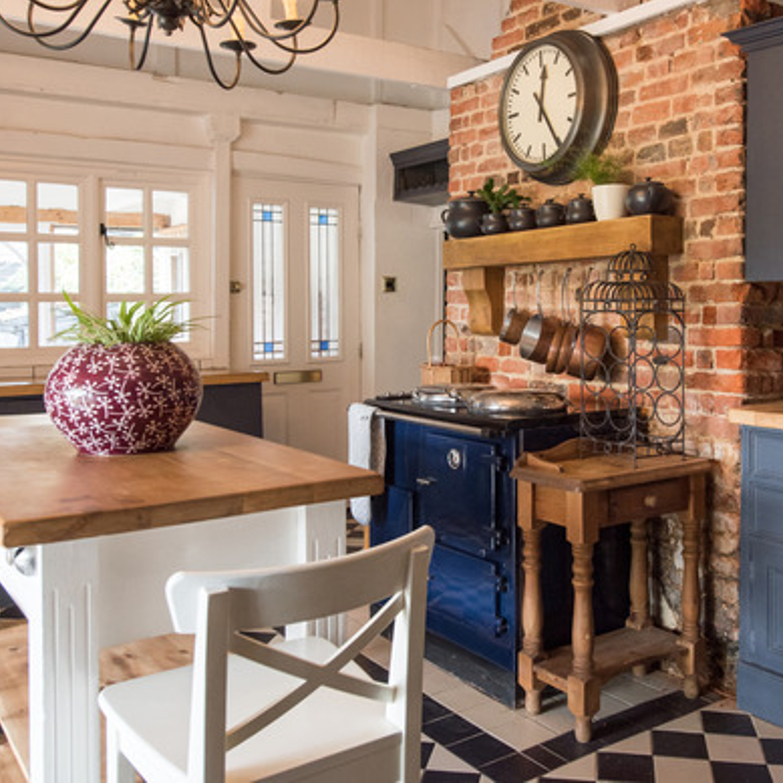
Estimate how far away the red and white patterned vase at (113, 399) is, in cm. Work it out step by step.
Edge pixels: (43, 399), (202, 399)
True span ~ 37.8 cm
Span in the image = 202 - 43 = 159 px
Focal length ~ 890 px
Distance = focal length * true span / span in the image = 890 * 37.8 / 159 = 211.6 cm
